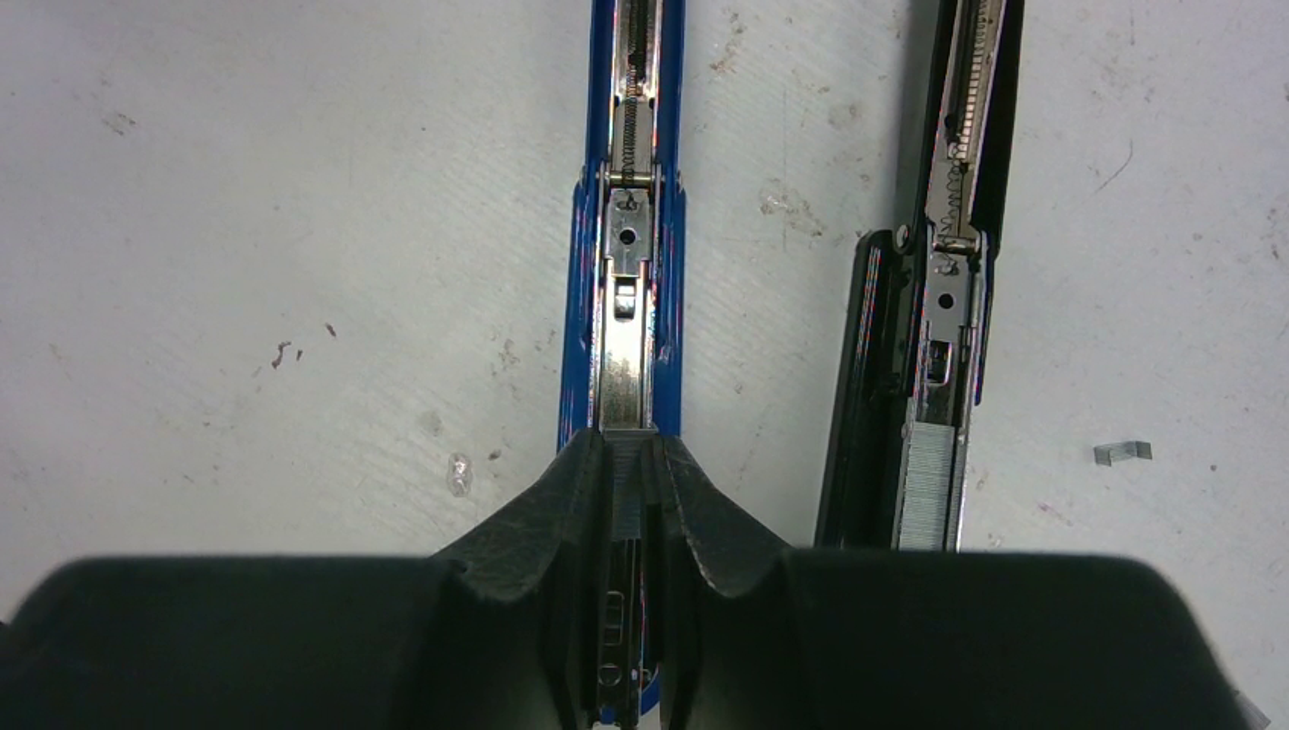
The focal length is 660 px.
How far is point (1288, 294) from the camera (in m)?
0.195
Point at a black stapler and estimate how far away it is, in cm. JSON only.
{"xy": [943, 291], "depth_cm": 16.7}
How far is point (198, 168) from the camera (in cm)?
19.2
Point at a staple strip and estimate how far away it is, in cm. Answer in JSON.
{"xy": [927, 488], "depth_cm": 16.5}
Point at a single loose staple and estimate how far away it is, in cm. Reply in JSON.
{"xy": [1122, 449], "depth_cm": 19.3}
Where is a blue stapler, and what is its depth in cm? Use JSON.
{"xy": [627, 228], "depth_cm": 16.6}
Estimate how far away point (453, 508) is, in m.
0.190
